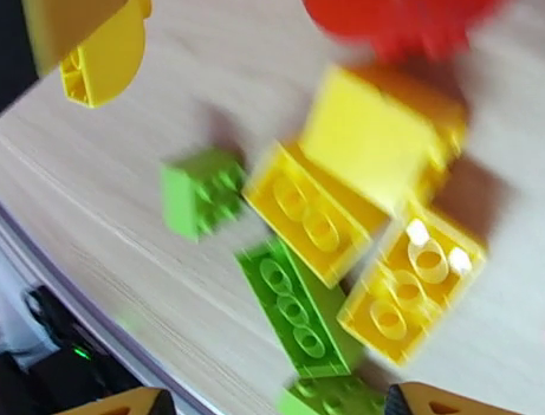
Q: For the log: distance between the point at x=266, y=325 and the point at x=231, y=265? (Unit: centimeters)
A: 3.7 centimeters
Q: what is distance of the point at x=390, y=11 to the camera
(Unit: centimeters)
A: 12.6 centimeters
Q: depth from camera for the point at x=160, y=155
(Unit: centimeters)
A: 26.3 centimeters
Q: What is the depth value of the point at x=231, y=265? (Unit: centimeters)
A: 25.7 centimeters
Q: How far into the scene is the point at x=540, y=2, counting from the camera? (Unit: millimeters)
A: 125 millimeters
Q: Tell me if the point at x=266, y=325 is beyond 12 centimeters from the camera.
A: yes
